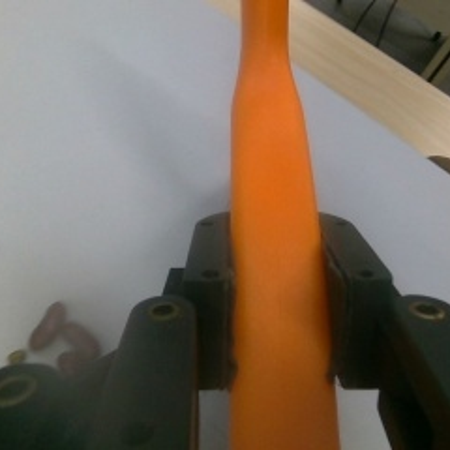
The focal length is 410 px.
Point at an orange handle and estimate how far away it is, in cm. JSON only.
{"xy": [284, 417], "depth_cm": 7.3}
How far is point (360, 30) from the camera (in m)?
1.446
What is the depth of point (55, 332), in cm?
13.7
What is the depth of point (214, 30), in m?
0.244
